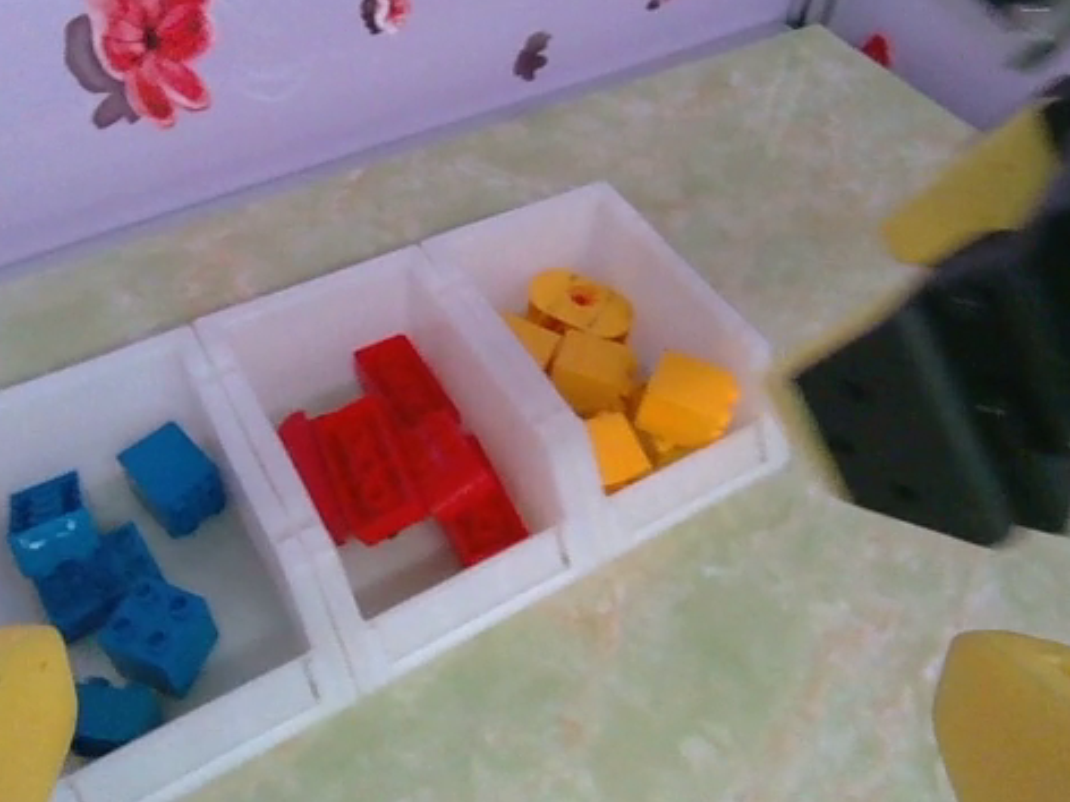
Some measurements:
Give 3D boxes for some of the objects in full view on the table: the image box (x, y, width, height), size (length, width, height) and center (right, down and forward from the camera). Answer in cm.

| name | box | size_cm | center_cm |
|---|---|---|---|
| white plastic bin | [195, 247, 406, 444] | [17.7, 12.3, 7.9] | [-6.6, 2.9, 42.7] |

